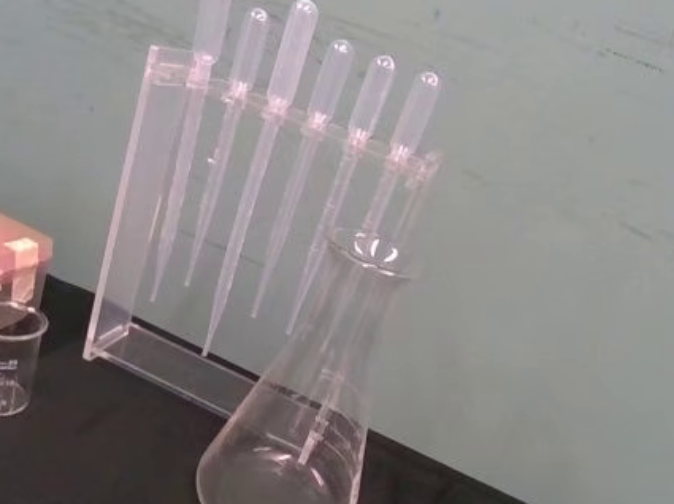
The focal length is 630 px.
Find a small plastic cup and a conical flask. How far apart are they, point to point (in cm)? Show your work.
Small plastic cup: at (7, 330), depth ≈ 32.7 cm
Conical flask: at (278, 477), depth ≈ 32.6 cm
Difference across the image ≈ 16.2 cm
Depth difference = 32.7 − 32.6 = 0.1 cm
Straight-line distance = √(difference across the image² + depth difference²) = √(16.2² + 0.1²) = 16.2 cm
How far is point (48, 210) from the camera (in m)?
0.765
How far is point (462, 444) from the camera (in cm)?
69.1
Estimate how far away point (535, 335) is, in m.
0.627
